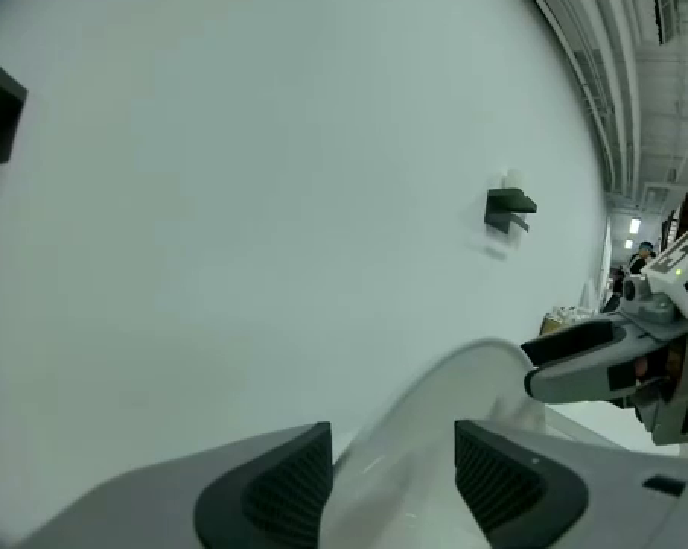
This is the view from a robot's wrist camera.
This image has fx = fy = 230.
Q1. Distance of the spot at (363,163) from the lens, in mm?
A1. Approximately 406 millimeters.

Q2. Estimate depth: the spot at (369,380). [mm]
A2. Looks like 473 millimeters.

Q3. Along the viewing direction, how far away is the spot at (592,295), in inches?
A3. Roughly 65.0 inches from the viewpoint.

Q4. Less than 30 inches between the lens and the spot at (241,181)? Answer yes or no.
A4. Yes

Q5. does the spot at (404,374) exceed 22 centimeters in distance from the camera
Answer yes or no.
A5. Yes

